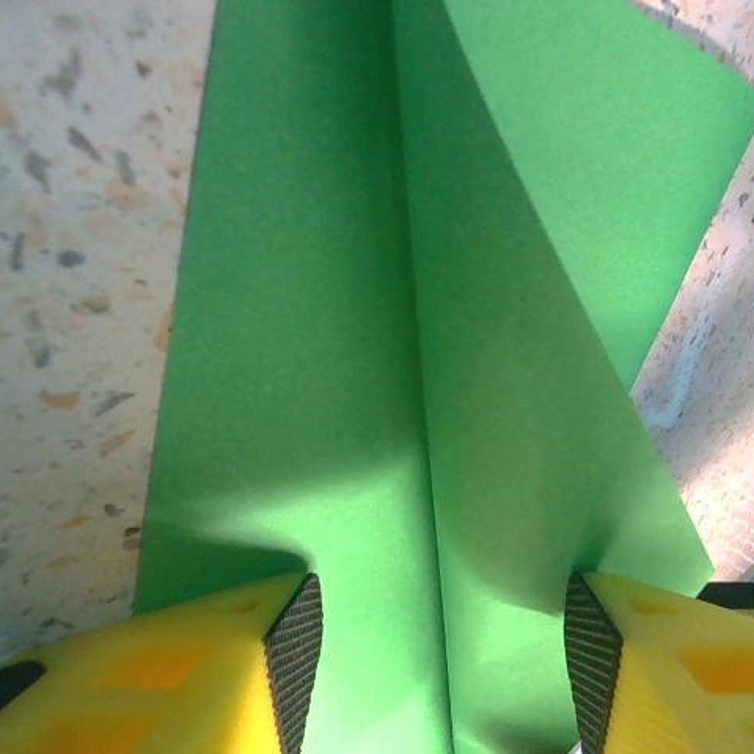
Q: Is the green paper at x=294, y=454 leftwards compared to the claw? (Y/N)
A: Y
